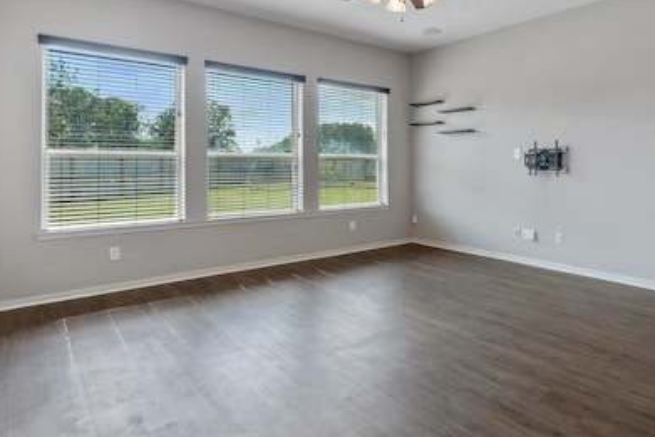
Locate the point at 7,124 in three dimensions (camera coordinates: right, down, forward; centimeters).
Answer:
(-264, -84, 431)

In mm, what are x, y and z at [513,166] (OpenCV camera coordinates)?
(2335, -645, 5300)

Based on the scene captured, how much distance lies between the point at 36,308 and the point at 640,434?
179 inches

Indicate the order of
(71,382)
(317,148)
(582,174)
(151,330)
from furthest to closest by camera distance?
(317,148)
(582,174)
(151,330)
(71,382)

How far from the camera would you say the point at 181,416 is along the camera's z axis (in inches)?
99.8

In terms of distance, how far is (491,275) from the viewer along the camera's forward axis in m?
4.82

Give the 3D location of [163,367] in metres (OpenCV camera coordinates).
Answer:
(-0.95, 0.88, 3.11)

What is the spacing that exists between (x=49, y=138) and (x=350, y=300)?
10.1ft

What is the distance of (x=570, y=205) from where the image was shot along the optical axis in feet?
15.4

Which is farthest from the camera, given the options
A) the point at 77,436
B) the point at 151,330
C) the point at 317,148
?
the point at 317,148

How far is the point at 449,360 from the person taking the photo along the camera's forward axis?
9.45ft

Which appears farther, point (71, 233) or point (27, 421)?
point (71, 233)

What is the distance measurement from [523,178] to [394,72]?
2586 mm

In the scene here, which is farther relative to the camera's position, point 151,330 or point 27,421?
point 151,330

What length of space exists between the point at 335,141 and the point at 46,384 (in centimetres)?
411

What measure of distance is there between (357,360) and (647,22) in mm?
4125

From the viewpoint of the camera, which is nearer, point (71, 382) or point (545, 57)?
point (71, 382)

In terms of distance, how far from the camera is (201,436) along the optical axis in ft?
7.69

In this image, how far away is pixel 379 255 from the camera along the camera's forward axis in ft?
20.0

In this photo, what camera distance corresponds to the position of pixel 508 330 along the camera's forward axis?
10.8 feet

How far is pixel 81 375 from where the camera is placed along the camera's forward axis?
308 centimetres

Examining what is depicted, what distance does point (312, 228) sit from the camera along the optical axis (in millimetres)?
6031

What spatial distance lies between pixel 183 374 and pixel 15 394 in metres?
0.82
